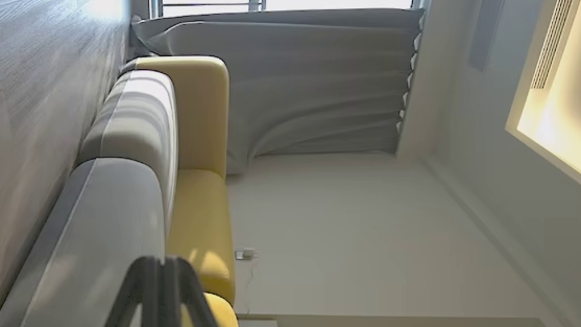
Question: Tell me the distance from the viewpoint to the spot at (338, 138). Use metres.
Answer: The depth is 4.185 metres.

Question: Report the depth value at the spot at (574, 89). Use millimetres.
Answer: About 3445 millimetres.

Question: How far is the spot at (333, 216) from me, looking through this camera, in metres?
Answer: That's 3.386 metres.

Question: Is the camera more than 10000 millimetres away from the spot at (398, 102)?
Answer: no

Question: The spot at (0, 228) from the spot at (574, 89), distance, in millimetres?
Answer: Around 3330 millimetres, point to point.

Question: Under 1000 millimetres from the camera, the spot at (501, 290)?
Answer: no

